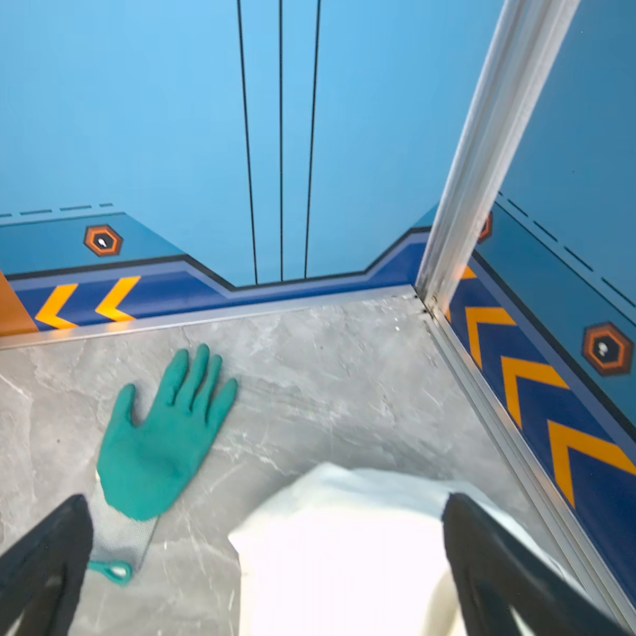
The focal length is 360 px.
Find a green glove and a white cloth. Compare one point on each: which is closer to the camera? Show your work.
Green glove: at (152, 456), depth ≈ 34.6 cm
White cloth: at (339, 546), depth ≈ 21.6 cm
Depths: 21.6 < 34.6
Answer: white cloth
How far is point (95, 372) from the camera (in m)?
0.440
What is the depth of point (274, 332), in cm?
47.7
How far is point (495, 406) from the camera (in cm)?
44.3
